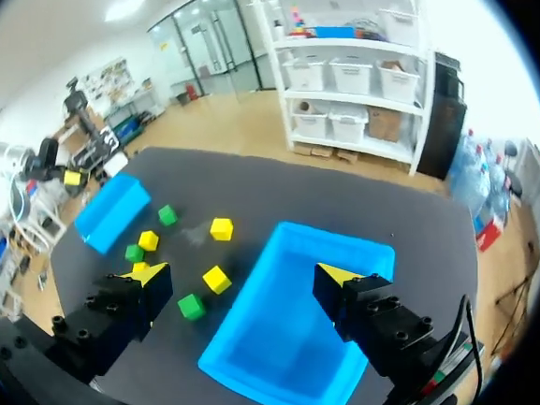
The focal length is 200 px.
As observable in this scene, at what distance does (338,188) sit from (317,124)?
1220mm

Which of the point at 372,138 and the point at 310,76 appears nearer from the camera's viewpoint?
the point at 310,76

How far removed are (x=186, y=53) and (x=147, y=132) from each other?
1.886 metres

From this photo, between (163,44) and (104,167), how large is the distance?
10.311 feet

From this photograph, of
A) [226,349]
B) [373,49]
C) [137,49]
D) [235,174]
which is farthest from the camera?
[137,49]

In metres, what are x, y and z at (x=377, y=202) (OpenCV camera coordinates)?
(0.214, 0.001, 0.351)

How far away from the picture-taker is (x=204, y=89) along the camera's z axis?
11.873 feet

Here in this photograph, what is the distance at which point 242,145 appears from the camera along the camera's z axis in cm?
200.5

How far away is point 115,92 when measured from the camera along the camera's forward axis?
2.752 metres

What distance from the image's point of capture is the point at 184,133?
2.579 m

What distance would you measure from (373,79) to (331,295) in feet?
5.226

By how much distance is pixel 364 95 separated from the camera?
3.590 ft

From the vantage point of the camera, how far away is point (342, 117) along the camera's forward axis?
4.210 feet

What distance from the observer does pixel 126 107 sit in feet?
10.301

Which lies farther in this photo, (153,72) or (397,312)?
(153,72)

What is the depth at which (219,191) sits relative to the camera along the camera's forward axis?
0.459 metres

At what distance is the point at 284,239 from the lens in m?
0.290

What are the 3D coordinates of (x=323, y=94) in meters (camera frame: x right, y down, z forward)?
(0.395, -0.761, 1.218)

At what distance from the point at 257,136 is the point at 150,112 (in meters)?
3.144

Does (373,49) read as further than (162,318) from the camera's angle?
Yes

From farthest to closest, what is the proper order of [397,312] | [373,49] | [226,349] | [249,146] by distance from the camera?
[249,146] > [373,49] > [226,349] > [397,312]

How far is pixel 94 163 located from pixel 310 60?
3521 millimetres

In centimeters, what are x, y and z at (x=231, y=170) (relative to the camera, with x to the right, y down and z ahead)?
(-9.9, -8.3, 50.6)
